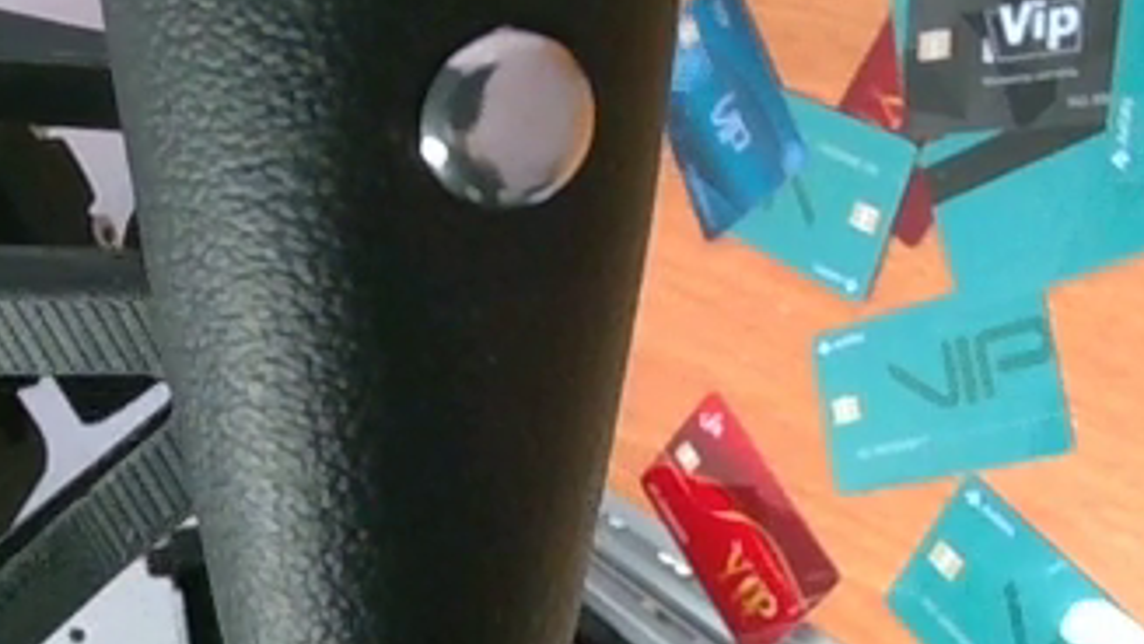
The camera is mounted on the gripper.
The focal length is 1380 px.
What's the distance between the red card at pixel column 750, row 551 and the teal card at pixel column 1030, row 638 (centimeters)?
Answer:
10.8 cm.
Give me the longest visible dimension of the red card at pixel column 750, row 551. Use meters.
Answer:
0.081 m.
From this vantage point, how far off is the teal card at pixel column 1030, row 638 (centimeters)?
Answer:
39.3 cm.
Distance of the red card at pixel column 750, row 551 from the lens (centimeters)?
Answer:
48.3 cm.
